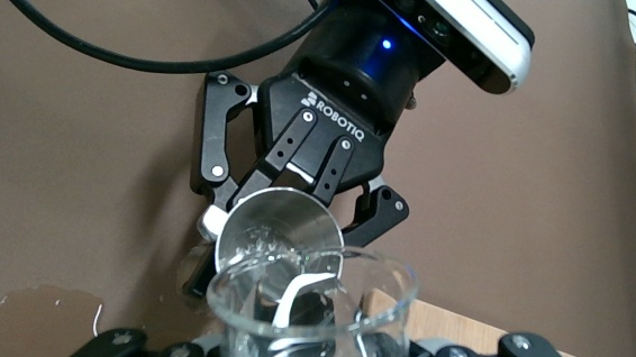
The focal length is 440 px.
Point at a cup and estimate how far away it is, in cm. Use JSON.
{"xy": [318, 353], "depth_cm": 9.8}
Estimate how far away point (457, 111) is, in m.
0.436
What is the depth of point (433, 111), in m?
0.420
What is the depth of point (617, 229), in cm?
46.0
